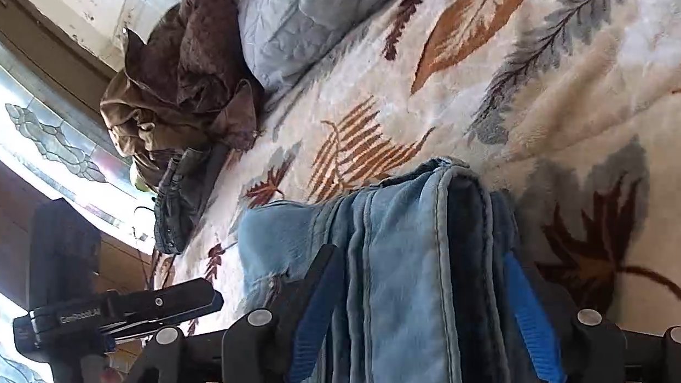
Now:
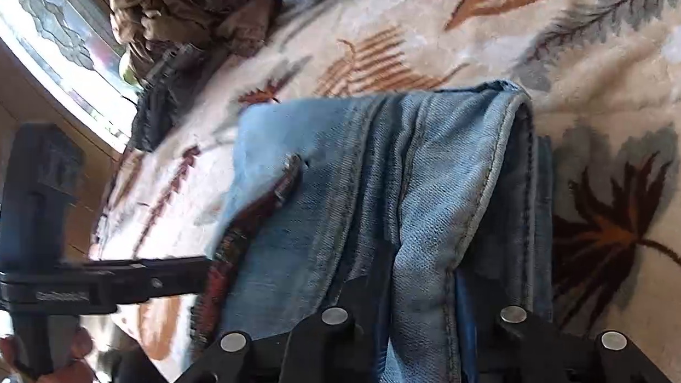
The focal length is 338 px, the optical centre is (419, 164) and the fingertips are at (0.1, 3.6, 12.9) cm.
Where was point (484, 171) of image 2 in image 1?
[433, 255]
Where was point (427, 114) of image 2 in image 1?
[371, 211]
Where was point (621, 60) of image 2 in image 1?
[575, 84]
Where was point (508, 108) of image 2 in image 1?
[440, 187]
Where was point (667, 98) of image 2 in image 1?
[626, 111]
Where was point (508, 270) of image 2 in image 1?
[479, 331]
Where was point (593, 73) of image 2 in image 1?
[548, 107]
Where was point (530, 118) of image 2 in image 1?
[477, 182]
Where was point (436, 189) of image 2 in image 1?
[396, 281]
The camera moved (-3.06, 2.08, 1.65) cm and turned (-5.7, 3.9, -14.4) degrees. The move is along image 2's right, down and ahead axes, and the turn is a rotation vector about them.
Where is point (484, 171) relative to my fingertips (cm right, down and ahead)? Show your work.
In image 1: (433, 255)
Lens distortion: small
With the camera's turn undone = (433, 255) rotated by (5.7, -3.9, 14.4) degrees = (392, 218)
Disparity in x = 392 − 484 = -92 px
Pixels from centre = 392 − 419 = -27 px
Depth = (focal length × move right − pixels from centre × move ahead) / disparity = (338 × (-3.06) − (-27) × 1.65) / (-92) = (-1034.28 − (-44.55)) / (-92) = -989.73 / (-92) = 10.8 cm
Right of the camera = (x − centre x) × depth / focal length = (484 − 419) × 10.8 / 338 = 2.1 cm
Down from the camera = (y − centre y) × depth / focal length = (171 − 164) × 10.8 / 338 = 0.2 cm
Offset = (right, down, depth) − fingertips = (2.1, 0.2, 10.8) − (0.1, 3.6, 12.9) = (2.0, -3.4, -2.1) cm
Would the fingertips close on that exact spot? no
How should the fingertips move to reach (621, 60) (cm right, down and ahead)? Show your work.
In image 1: (575, 84)
Lens distortion: too large to triangulate
Depth ≈ 18.5 cm
Right of the camera ≈ 13.3 cm
Down from the camera ≈ -6.8 cm
Offset = (right, down, depth) − fingertips = (13.3, -6.8, 18.5) − (0.1, 3.6, 12.9) = (13.2, -10.4, 5.6) cm
Would the fingertips close on that exact spot? no
